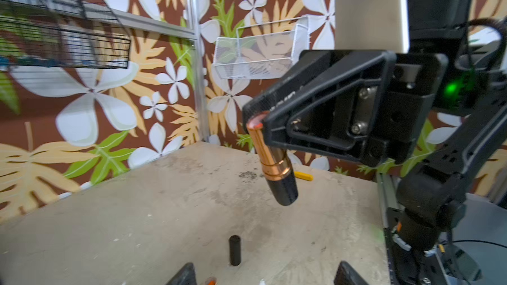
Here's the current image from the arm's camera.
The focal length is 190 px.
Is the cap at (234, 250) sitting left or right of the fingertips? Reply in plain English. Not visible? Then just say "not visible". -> My answer: left.
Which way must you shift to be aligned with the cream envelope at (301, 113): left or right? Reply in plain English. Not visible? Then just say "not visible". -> not visible
